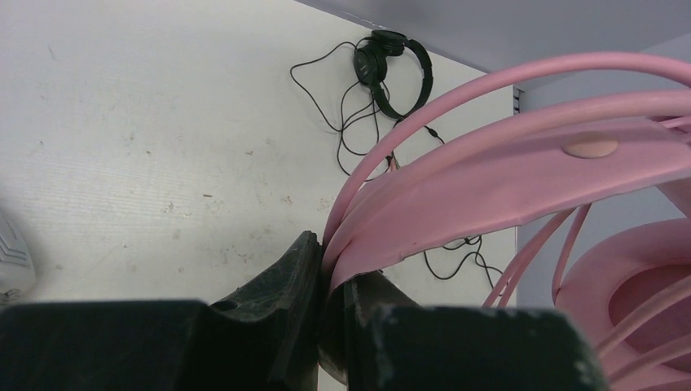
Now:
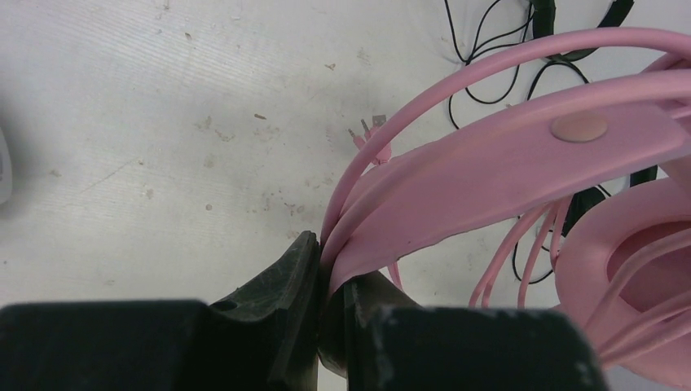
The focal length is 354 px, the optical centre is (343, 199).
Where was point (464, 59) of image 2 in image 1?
[339, 130]
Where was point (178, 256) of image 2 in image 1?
hidden
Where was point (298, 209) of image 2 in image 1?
[249, 257]
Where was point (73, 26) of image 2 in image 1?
[69, 162]
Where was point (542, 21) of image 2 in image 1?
[381, 98]
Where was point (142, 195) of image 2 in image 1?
[128, 270]
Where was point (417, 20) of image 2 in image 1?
[300, 113]
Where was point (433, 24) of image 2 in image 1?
[311, 113]
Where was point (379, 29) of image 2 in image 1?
[276, 124]
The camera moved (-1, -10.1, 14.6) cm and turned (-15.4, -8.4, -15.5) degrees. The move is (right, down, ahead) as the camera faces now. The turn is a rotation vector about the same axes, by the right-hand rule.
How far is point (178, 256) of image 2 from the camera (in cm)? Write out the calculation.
Same point in image 1: hidden, so can't triangulate
Estimated depth ≈ 37.9 cm
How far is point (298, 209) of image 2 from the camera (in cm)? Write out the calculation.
Same point in image 1: (249, 257)
Lens distortion: small
Without the rotation = (249, 257) rotated by (15.4, 8.4, 15.5) degrees = (304, 142)
Shift in y = 142 - 209 = -67 px
Pixels from centre = 142 - 199 = -57 px
Depth = (focal length · move down - pixels from centre · move ahead) / shift = (354 · (-10.1) - (-57) · 14.6) / (-67) = (-3575.4 - (-832.2)) / (-67) = -2743.2 / (-67) = 40.9 cm
